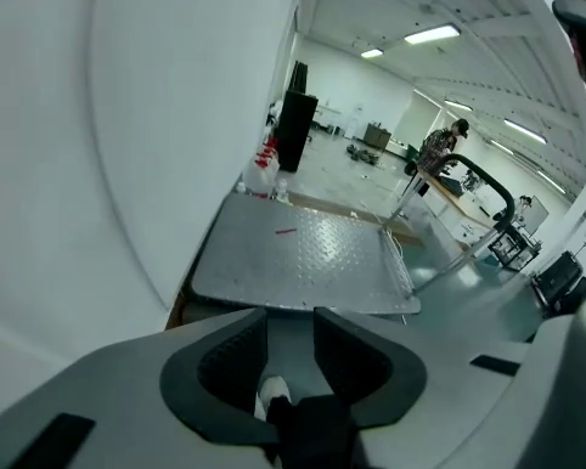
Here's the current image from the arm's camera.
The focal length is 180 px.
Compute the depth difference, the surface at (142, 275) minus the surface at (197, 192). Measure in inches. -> Around -8.8 inches
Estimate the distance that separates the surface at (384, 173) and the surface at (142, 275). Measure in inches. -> Around 174.6 inches
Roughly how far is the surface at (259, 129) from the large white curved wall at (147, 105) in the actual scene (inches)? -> Around 61.9 inches
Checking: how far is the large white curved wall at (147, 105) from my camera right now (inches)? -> Around 8.8 inches
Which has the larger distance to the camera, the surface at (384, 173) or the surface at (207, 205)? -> The surface at (384, 173)
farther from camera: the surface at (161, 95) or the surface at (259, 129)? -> The surface at (259, 129)
